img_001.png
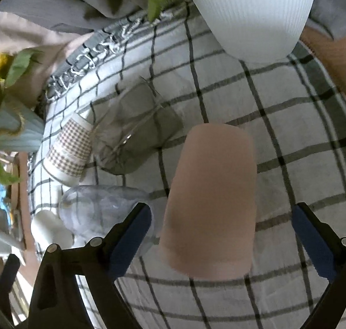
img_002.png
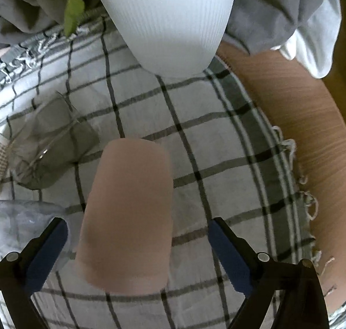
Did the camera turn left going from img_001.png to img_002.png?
no
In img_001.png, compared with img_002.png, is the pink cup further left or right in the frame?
right
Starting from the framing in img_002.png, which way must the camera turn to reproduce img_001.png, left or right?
left
